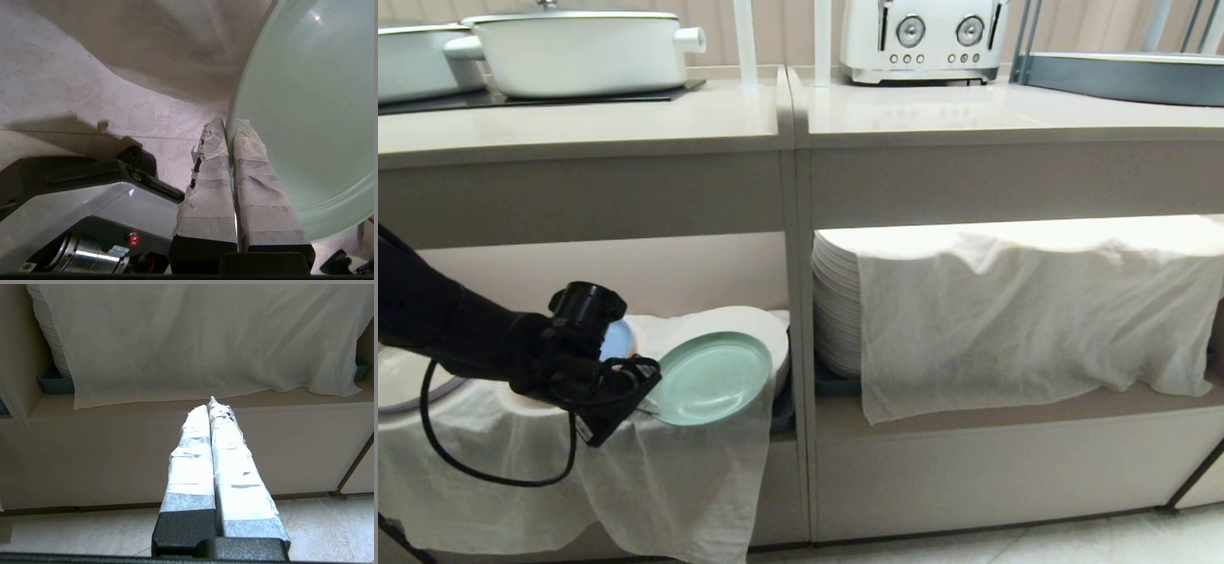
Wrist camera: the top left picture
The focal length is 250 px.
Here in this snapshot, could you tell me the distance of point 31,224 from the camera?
44.8cm

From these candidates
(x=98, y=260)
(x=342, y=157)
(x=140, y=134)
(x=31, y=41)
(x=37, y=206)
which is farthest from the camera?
(x=140, y=134)

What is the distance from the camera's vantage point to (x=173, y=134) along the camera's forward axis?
0.766 metres

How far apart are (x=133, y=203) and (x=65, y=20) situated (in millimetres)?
392

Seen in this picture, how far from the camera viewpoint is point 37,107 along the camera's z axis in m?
0.592

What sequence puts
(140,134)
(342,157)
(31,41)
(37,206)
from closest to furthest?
(342,157) → (37,206) → (31,41) → (140,134)

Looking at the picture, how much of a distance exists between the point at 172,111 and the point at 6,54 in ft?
1.255

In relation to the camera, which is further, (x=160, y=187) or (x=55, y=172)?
(x=160, y=187)

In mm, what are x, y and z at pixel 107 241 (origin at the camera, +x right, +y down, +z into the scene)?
(-165, 213, 539)

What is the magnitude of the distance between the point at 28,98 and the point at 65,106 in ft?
0.237

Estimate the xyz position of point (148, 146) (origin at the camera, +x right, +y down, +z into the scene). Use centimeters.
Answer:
(-11.0, 2.0, 75.4)

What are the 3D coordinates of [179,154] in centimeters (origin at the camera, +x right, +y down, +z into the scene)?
(-2.3, 4.5, 80.9)

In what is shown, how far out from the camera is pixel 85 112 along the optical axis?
63.5 centimetres

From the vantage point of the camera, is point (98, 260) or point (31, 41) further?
point (98, 260)

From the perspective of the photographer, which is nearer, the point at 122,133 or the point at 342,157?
the point at 342,157

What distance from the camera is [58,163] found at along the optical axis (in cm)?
59.0

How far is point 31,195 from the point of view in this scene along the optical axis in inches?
17.47

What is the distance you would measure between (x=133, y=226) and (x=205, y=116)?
385mm

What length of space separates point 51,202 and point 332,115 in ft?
1.480

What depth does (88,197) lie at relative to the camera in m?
0.462

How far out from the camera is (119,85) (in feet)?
2.091

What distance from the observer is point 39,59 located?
0.549 metres

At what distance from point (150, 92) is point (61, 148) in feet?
0.862
